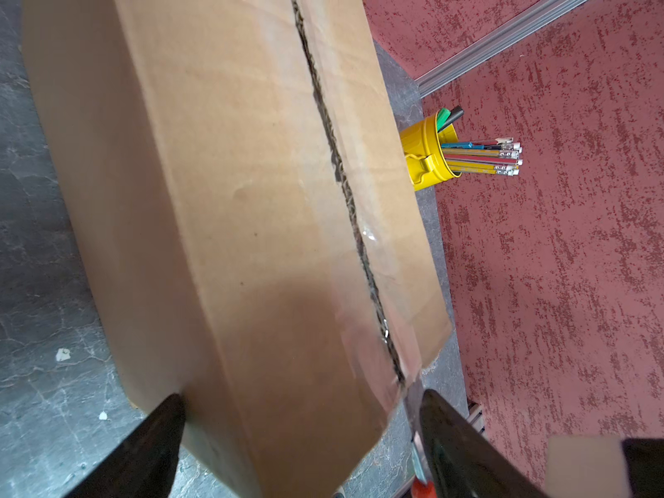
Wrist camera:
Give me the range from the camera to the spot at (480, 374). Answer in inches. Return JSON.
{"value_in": 25.7}
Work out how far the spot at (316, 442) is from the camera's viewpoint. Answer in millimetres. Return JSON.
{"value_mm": 81}
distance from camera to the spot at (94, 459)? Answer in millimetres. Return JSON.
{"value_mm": 155}
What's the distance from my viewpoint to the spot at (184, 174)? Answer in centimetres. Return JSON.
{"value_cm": 6.6}
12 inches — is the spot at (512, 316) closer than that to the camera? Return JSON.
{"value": false}
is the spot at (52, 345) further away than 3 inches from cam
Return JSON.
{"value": true}
